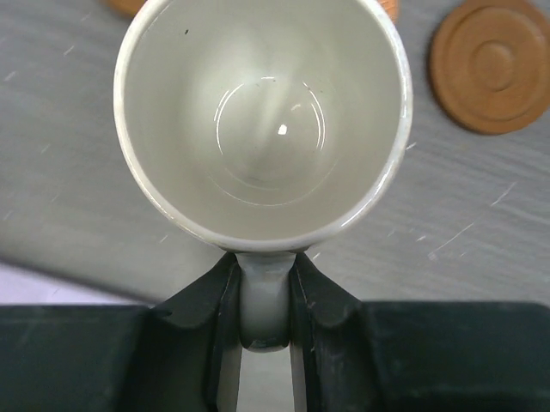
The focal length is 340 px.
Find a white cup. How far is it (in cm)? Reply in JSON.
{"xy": [264, 111], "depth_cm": 13.4}
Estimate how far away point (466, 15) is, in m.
0.259
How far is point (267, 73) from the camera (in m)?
0.129
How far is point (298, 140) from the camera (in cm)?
13.5
